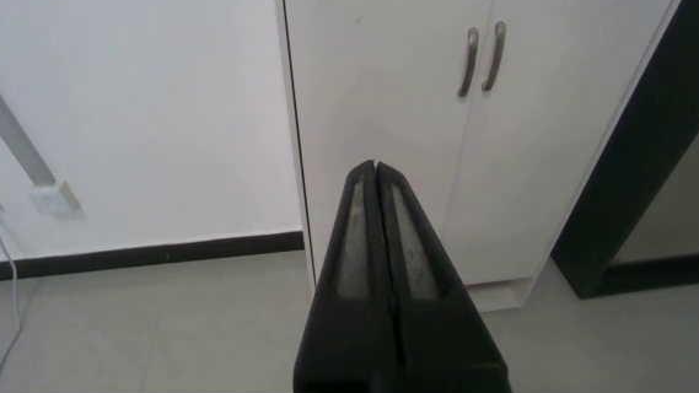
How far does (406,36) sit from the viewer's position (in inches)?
17.20

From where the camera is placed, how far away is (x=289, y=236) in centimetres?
100.1

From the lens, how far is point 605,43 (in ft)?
1.632

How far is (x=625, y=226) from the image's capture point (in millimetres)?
774

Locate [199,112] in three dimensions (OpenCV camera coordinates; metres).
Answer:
(-0.281, -0.158, 0.752)

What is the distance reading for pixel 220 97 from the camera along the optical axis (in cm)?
73.9

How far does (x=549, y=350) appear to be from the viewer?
868mm

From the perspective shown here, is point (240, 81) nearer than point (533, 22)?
No

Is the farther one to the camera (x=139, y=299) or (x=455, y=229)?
(x=139, y=299)

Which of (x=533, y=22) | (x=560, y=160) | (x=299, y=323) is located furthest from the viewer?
(x=299, y=323)

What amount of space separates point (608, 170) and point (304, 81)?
0.671 m

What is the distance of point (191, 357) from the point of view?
842 millimetres

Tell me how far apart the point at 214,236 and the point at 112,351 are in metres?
0.319

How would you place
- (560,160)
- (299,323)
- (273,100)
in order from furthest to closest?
(299,323)
(273,100)
(560,160)

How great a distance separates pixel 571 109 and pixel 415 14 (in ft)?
0.918

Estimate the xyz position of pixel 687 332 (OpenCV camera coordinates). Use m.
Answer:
(0.740, 0.297, 0.900)

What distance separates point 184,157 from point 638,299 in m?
1.066

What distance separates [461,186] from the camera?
2.028 feet

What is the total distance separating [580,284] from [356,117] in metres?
0.730

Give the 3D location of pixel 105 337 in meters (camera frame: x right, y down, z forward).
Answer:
(-0.534, 0.307, 0.874)

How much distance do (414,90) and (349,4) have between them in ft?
0.428

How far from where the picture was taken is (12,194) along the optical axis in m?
0.820

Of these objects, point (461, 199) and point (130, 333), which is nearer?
point (461, 199)
